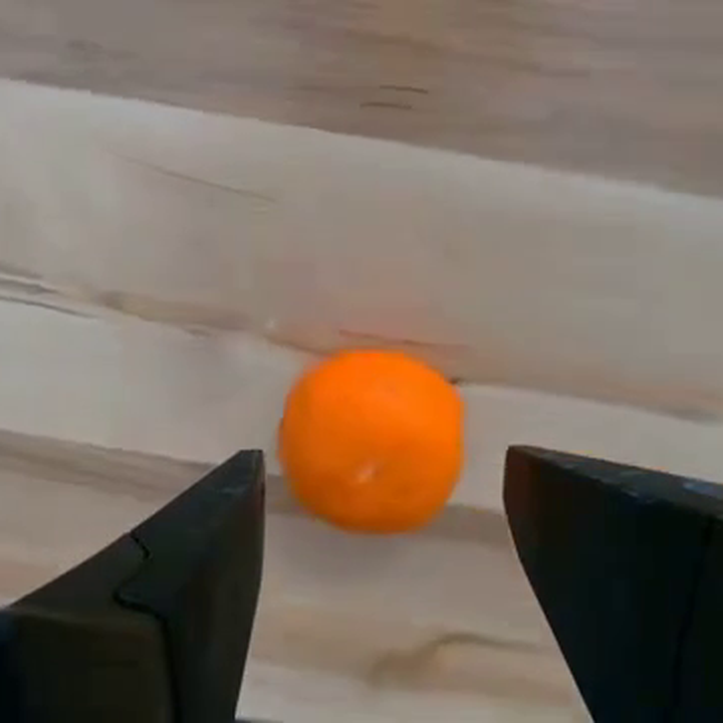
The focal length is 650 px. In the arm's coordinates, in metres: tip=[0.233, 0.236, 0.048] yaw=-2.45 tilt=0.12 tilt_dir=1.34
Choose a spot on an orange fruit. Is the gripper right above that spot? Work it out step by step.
Orange fruit: pixel (372, 436)
Where the gripper would land: (392, 363)
Offset right in the image: about -0.004 m
Offset up in the image: about -0.014 m
Image right, in the arm's axes = (cos(yaw), sin(yaw)) = (cos(-2.45), sin(-2.45)) = (-0.770, -0.638)
Image up, in the arm's axes = (-sin(yaw), cos(yaw)) = (0.638, -0.770)
Move = offset right * image right + offset up * image up = -0.004 * (-0.770, -0.638) + (-0.014) * (0.638, -0.770) = (-0.006, 0.013) m
Goal = tip + move = (0.233, 0.236) + (-0.006, 0.013) = (0.227, 0.249) m
Length of the move = sqrt((-0.006)^2 + 0.013^2) = 0.014 m
Lined up (within 0.02 m)? 0.014 < 0.02, so yes
